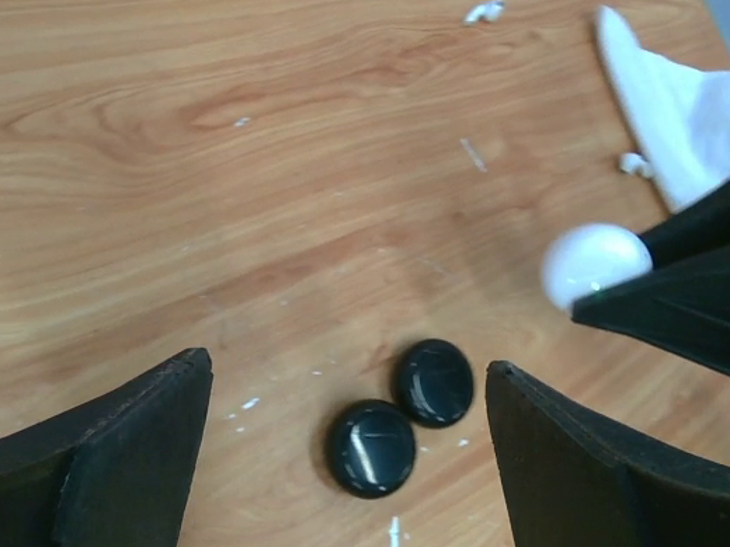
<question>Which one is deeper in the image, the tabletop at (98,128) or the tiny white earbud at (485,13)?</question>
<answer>tiny white earbud</answer>
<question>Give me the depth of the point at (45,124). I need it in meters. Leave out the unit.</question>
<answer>0.256</answer>
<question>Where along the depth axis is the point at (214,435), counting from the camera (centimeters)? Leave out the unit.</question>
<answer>25.2</answer>
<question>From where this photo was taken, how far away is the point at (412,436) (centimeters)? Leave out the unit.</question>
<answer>27.6</answer>
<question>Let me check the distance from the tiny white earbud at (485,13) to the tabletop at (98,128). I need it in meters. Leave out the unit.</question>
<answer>0.284</answer>
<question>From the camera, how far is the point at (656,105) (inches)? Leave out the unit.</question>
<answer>18.6</answer>
